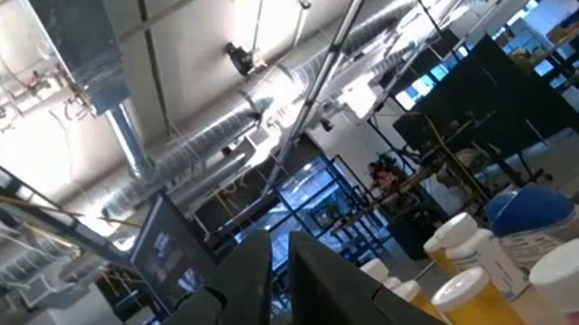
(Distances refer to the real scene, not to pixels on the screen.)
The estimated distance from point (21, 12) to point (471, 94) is 412.7 centimeters.
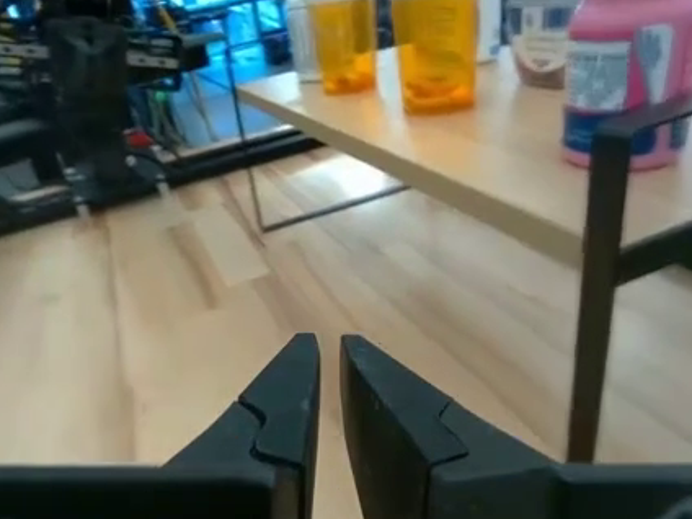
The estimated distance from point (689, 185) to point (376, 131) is 13.9 centimeters.
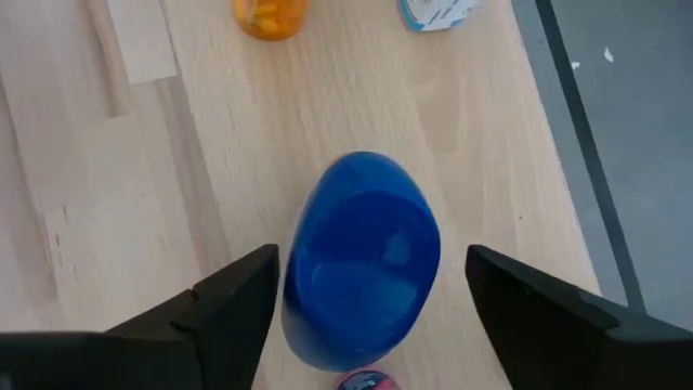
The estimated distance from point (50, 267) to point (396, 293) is 31.5 centimeters.
